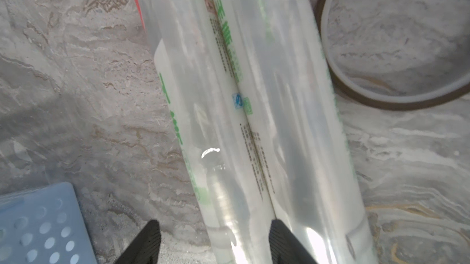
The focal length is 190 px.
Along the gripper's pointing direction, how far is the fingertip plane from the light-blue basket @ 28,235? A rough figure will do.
Estimated 0.05 metres.
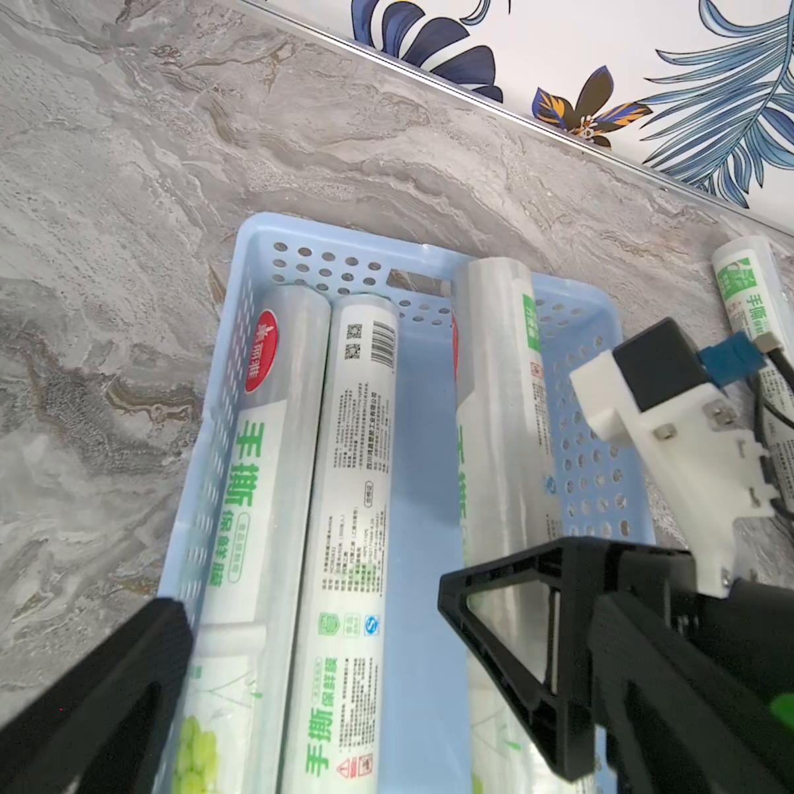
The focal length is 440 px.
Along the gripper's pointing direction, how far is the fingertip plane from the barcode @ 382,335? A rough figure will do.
Estimated 0.20 metres.
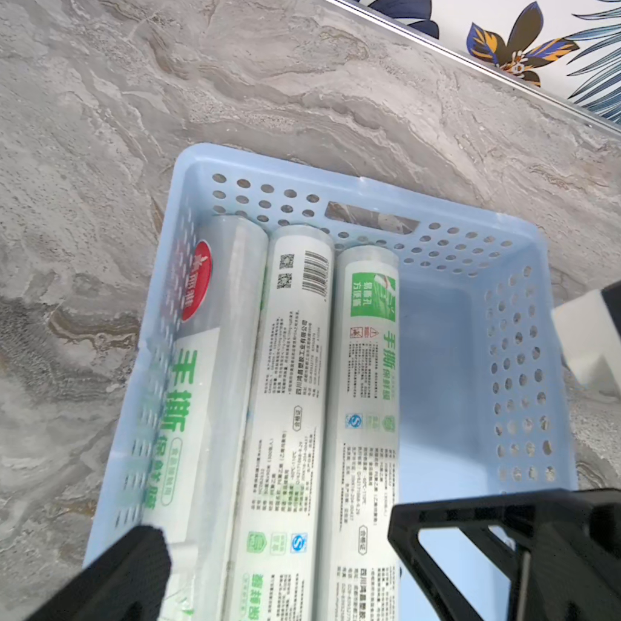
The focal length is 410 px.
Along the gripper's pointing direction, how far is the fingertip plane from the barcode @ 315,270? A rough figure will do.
Estimated 0.19 metres.
